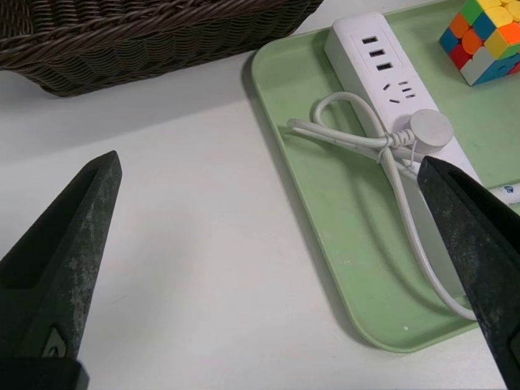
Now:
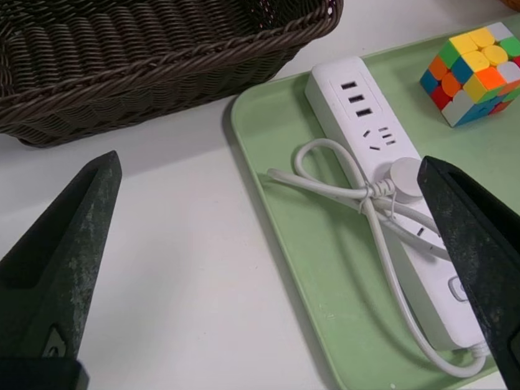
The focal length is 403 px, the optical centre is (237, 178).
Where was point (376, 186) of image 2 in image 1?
[396, 135]
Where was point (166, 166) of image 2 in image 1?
[186, 117]
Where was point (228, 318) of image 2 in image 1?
[247, 262]
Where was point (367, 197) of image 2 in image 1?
[387, 147]
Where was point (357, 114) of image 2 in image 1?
[378, 68]
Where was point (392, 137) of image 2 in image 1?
[412, 91]
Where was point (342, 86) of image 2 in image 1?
[363, 41]
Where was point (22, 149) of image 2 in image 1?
[45, 98]
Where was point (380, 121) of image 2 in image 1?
[400, 75]
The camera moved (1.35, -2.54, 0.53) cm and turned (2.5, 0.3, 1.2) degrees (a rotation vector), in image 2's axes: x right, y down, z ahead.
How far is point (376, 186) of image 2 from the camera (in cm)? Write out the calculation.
Match in image 1: (396, 135)
Lens distortion: small
Corrected for the turn = (396, 135) rotated by (-2.5, -0.3, -1.2) degrees = (392, 150)
Parallax in y = 150 - 186 = -36 px
Pixels from centre = 150 - 178 = -28 px
Depth = (focal length * move down - pixels from centre * move ahead) / parallax = (403 * (-2.54) - (-28) * 0.53) / (-36) = (-1023.62 - (-14.84)) / (-36) = -1008.78 / (-36) = 28.0 cm
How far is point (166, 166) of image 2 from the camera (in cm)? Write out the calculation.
Match in image 1: (186, 117)
Lens distortion: small
Corrected for the turn = (186, 117) rotated by (-2.5, -0.3, -1.2) degrees = (183, 136)
Parallax in y = 136 - 166 = -30 px
Pixels from centre = 136 - 178 = -42 px
Depth = (focal length * move down - pixels from centre * move ahead) / parallax = (403 * (-2.54) - (-42) * 0.53) / (-30) = (-1023.62 - (-22.26)) / (-30) = -1001.36 / (-30) = 33.4 cm
